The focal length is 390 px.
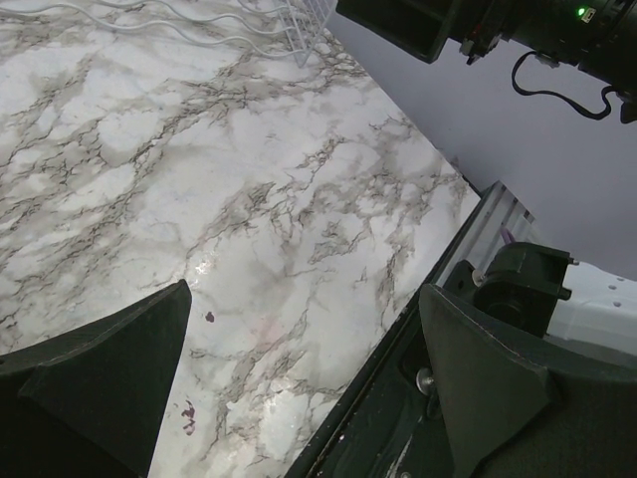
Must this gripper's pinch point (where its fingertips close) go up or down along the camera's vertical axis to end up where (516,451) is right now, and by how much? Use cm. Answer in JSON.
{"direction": "down", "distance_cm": 2.3}

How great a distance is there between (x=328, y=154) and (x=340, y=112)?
8.8 centimetres

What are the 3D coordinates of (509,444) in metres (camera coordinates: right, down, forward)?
(0.039, 0.042, 0.080)

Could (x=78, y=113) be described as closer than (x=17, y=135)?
No

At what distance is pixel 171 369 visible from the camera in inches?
5.21

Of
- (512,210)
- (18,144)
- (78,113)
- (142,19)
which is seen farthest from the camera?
(512,210)

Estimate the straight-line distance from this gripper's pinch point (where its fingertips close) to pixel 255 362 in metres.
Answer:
0.224

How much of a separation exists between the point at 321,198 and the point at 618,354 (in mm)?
327

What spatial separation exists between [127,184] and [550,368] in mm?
374

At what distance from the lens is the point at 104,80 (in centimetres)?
39.3

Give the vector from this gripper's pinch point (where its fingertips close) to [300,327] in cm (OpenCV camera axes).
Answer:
(-1.5, 6.3, 23.4)

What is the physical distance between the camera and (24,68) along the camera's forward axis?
35.9 cm

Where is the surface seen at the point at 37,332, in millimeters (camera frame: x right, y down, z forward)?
(-208, 64, 282)

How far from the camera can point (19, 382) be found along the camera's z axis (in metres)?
0.066

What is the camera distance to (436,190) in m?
0.578

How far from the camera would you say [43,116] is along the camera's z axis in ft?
1.145

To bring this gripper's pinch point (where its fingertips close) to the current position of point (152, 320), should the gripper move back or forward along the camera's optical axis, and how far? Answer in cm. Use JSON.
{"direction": "back", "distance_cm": 3.2}

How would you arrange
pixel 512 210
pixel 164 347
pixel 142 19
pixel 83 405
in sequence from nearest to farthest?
pixel 83 405, pixel 164 347, pixel 142 19, pixel 512 210

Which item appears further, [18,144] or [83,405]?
[18,144]

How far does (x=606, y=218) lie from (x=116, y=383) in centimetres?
69.7

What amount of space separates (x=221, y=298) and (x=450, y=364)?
276 mm

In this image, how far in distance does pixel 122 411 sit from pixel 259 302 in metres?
0.274

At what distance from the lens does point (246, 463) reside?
0.311 m

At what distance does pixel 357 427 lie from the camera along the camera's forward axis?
0.370 metres

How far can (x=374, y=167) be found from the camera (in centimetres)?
53.5

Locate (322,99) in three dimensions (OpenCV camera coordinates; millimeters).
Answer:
(2, -202, 543)

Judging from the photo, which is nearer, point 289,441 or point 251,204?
point 289,441
